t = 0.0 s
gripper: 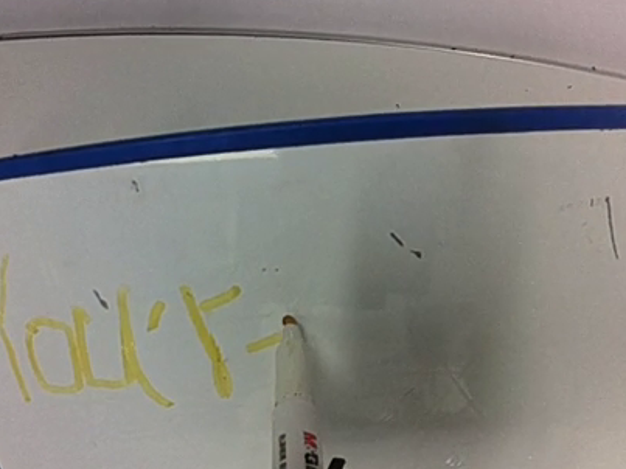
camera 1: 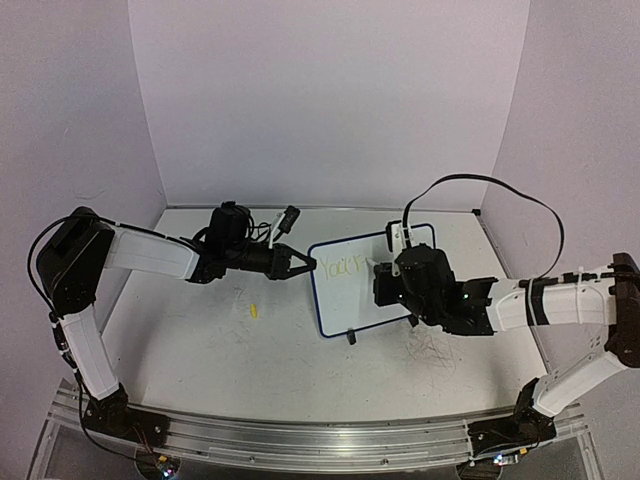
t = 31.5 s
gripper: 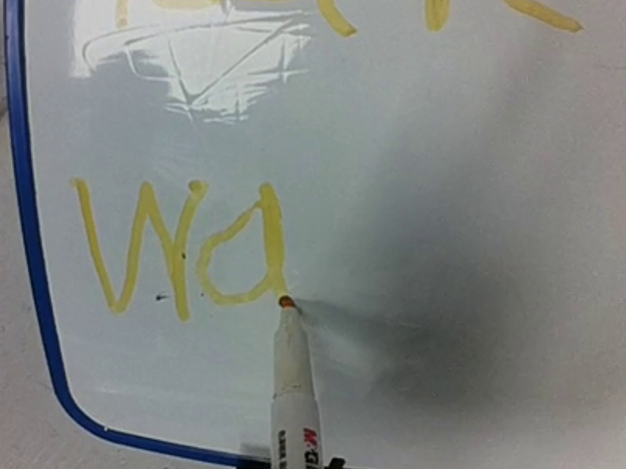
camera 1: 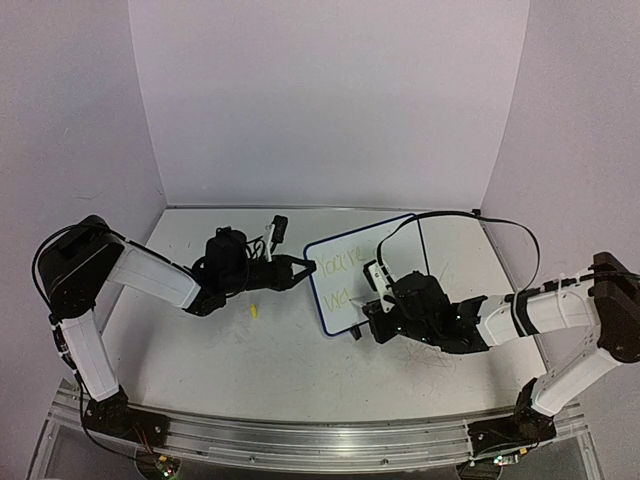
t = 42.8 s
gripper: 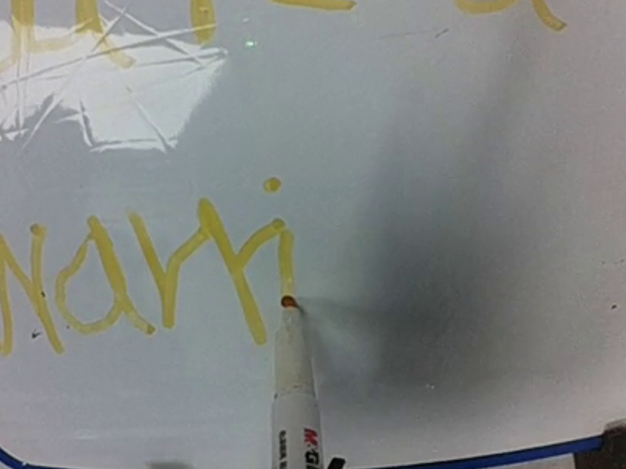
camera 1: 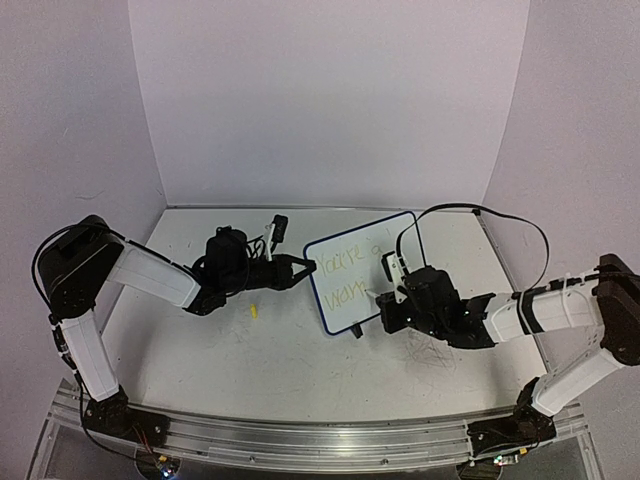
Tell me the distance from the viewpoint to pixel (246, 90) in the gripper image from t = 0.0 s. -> 48.2 centimeters
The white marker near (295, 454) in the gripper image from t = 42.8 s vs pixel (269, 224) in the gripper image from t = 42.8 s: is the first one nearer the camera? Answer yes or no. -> Yes
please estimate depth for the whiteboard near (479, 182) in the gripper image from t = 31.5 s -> 12.2 centimeters
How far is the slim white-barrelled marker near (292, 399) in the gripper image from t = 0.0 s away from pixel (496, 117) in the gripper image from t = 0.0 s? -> 8.0 centimeters
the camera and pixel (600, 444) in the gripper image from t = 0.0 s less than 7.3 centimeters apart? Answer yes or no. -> No
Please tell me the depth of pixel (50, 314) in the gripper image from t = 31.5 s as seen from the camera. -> 14.6 centimeters
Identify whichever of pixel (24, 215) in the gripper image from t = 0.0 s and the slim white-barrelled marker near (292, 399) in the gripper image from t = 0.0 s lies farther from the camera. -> Pixel (24, 215) in the gripper image from t = 0.0 s
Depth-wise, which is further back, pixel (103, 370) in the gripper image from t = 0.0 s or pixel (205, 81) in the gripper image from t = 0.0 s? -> Pixel (205, 81) in the gripper image from t = 0.0 s
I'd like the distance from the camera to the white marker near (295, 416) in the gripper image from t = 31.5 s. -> 10.2 centimeters
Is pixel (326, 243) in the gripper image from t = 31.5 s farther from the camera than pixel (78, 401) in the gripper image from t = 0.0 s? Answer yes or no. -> No
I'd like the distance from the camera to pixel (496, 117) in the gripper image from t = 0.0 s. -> 12.0 centimeters
